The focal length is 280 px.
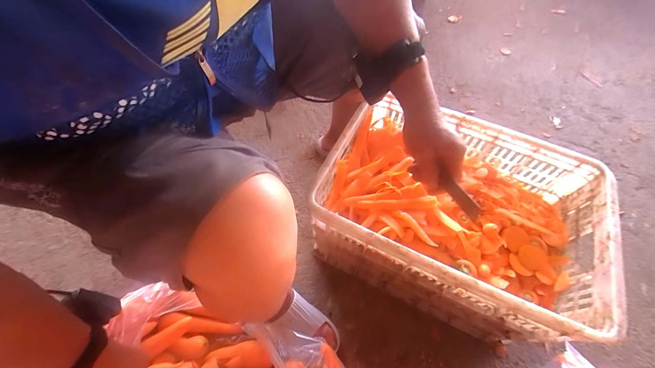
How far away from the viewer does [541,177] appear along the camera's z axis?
2.551ft

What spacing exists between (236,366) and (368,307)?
32.2cm

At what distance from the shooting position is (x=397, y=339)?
0.659 meters

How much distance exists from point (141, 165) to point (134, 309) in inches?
19.54

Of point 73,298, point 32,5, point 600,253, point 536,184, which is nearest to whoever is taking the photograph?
point 32,5

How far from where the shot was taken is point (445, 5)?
1939 millimetres

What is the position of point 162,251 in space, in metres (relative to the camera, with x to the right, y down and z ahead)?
(-0.132, 0.054, 0.221)

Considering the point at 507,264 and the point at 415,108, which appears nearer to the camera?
the point at 415,108

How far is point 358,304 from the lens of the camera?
69.4 centimetres

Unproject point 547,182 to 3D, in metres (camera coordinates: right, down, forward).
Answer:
(0.630, -0.004, 0.794)

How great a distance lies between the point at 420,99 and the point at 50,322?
0.541 meters

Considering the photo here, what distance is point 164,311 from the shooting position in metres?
0.583

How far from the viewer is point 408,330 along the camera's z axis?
2.192 ft

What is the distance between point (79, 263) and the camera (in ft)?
2.314

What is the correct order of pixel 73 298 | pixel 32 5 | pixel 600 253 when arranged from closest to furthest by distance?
pixel 32 5, pixel 73 298, pixel 600 253

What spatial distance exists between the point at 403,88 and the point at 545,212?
0.614m

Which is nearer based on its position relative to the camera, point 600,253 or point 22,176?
point 22,176

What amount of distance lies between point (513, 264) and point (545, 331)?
146 mm

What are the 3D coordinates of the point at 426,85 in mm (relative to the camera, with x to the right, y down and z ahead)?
(139, -140, 392)

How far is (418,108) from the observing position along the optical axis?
394 millimetres

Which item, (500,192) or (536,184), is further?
(536,184)

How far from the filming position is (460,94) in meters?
1.527

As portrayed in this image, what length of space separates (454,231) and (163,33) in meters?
0.573
